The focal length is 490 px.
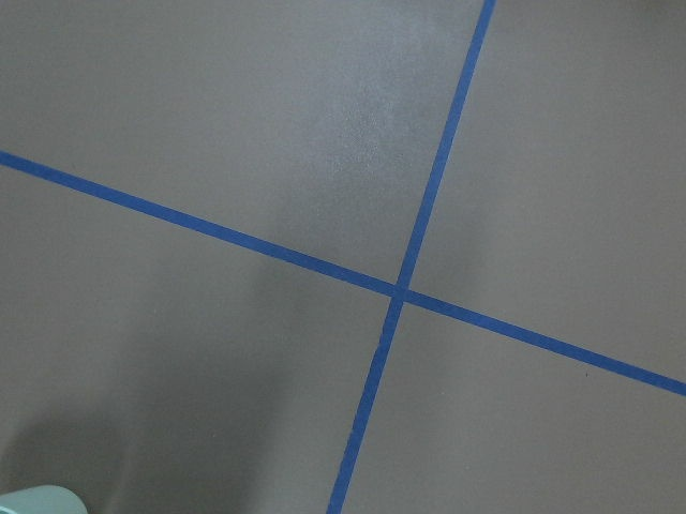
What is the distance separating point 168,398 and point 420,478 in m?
0.192

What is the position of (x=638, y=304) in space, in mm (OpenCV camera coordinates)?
(245, 41, 410)

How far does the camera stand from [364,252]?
1.289ft

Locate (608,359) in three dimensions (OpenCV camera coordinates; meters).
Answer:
(0.214, 0.084, 0.398)

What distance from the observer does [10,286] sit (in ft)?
1.174

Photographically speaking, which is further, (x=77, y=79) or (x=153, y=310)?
(x=77, y=79)

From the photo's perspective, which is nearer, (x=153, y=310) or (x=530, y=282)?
(x=153, y=310)

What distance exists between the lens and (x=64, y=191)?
14.81 inches

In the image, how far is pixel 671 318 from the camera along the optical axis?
0.411 m

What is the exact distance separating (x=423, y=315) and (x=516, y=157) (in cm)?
16.0

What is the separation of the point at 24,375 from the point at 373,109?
13.12 inches

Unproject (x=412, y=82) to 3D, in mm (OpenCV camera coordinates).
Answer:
(60, -149, 427)

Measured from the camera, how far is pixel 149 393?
354 mm

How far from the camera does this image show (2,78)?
0.388 metres

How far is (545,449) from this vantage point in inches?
14.88

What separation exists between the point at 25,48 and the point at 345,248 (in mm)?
304

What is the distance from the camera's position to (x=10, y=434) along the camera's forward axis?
0.339m

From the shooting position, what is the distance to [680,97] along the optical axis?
45.5 cm

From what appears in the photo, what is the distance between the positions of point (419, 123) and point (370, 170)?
62mm

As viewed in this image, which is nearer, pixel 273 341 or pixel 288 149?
pixel 273 341

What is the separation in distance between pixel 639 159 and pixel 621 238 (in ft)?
0.254
